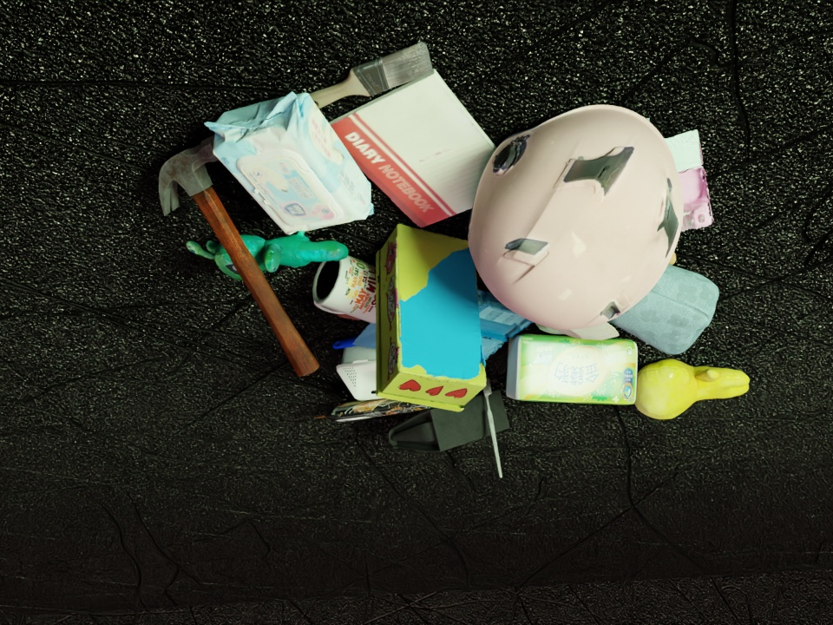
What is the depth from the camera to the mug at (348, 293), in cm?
108.9
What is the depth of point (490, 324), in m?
1.18
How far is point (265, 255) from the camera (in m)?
0.97
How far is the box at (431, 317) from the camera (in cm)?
101.1
